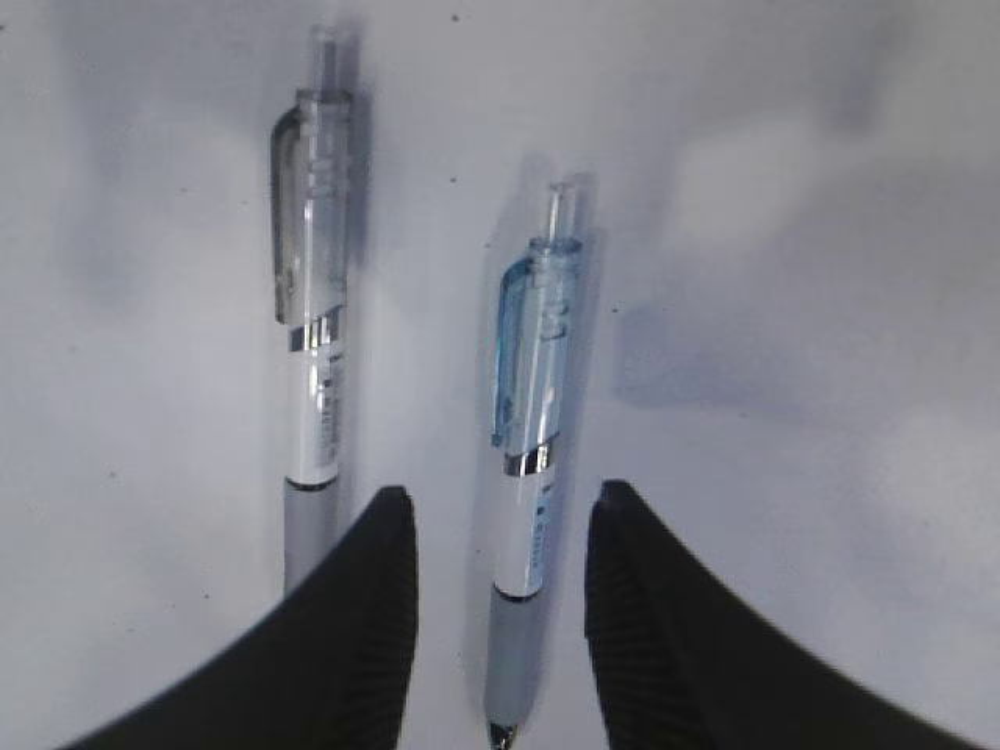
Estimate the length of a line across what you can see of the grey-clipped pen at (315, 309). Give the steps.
Real size: about 1.5 cm
Edge pixels: (276, 308), (346, 310)
Size in the image = sqrt((346 - 276)^2 + (310 - 308)^2) = 70 px
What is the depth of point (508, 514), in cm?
17.4
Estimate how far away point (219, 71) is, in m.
0.151
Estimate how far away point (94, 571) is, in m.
0.197
